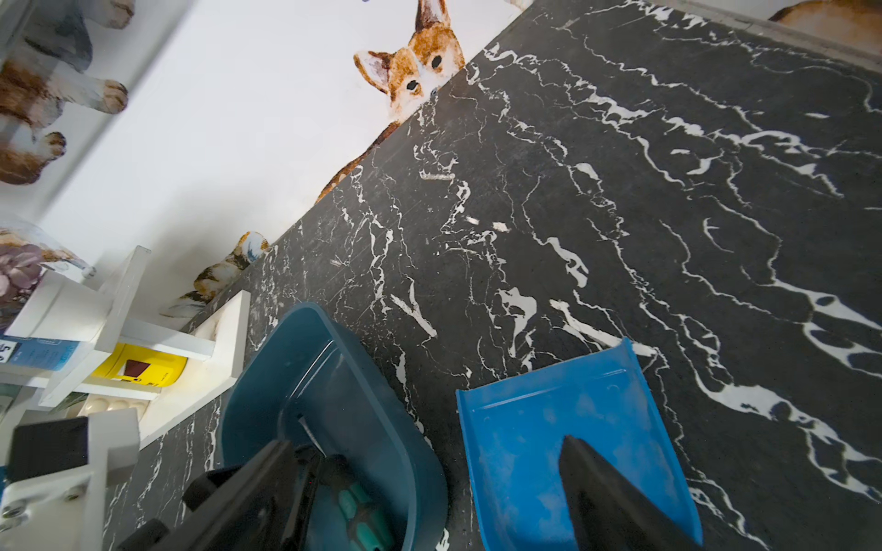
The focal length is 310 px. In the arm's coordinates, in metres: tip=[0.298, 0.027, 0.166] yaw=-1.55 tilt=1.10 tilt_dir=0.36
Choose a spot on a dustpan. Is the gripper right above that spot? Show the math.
Dustpan: pixel (549, 410)
Going straight down, the gripper lands at: (554, 467)
Gap right in the image ≈ 0.003 m
Gap up in the image ≈ 0.033 m
Image right, in the arm's axes = (cos(yaw), sin(yaw)) = (cos(-1.55), sin(-1.55)) = (0.021, -1.000)
Image up, in the arm's axes = (-sin(yaw), cos(yaw)) = (1.000, 0.021)
Move = gap right * image right + gap up * image up = 0.003 * (0.021, -1.000) + 0.033 * (1.000, 0.021) = (0.033, -0.002) m
Goal = tip + move = (0.298, 0.027) + (0.033, -0.002) = (0.331, 0.025) m
Length of the move = sqrt(0.033^2 + (-0.002)^2) = 0.033 m
Lined up (within 0.02 m)? 0.033 >= 0.02, so no
